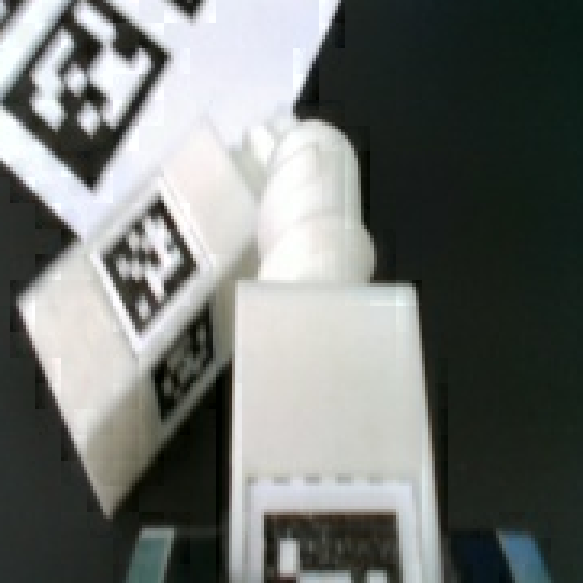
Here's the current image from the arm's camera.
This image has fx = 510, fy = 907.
**closer to camera: the point at (388, 239) or the point at (91, 304)? Reply in plain English.**
In this photo, of the point at (388, 239) and the point at (91, 304), the one closer to the camera is the point at (91, 304).

**Would the point at (401, 249) be more than 40cm from the camera in this shot? Write 1 for yes and 0 for no.**
0

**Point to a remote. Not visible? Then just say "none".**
none

